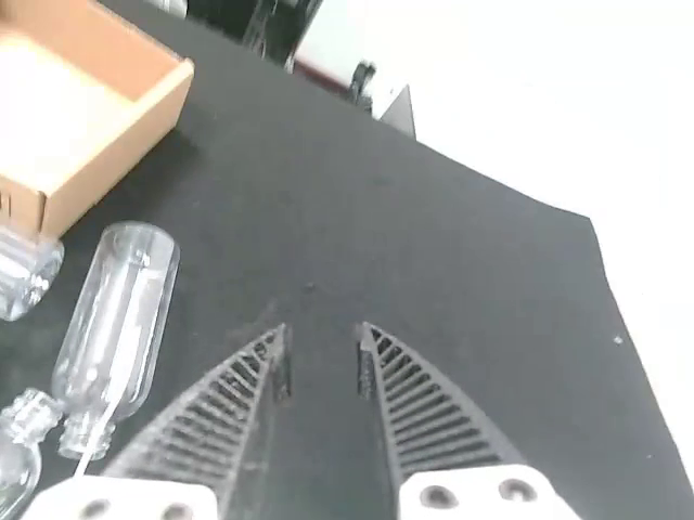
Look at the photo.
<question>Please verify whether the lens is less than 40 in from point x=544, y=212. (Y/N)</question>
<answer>Y</answer>
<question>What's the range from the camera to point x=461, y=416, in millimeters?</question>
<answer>93 mm</answer>
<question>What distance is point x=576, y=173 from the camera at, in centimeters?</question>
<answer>82.1 cm</answer>
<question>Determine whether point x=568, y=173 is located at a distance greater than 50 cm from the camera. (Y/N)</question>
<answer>Y</answer>
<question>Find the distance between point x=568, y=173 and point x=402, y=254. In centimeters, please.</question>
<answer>56.0 cm</answer>
